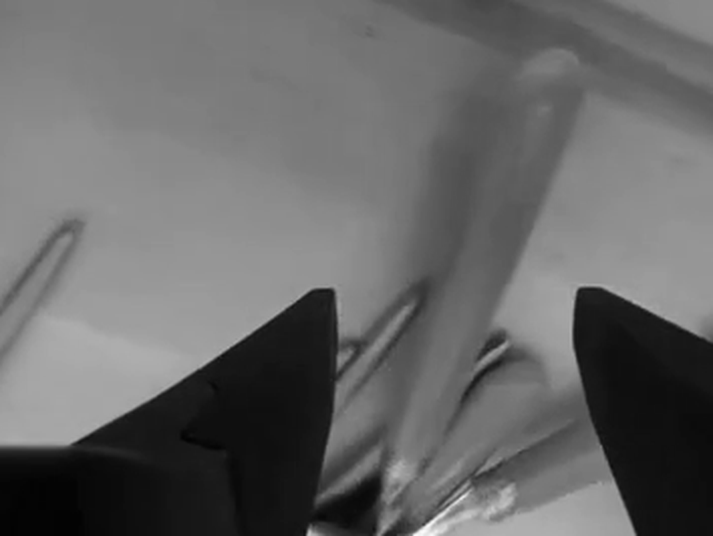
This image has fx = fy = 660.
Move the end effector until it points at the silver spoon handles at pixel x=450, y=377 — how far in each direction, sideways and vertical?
0.1 cm left and 2.4 cm down

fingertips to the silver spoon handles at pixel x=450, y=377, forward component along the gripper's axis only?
1.4 cm

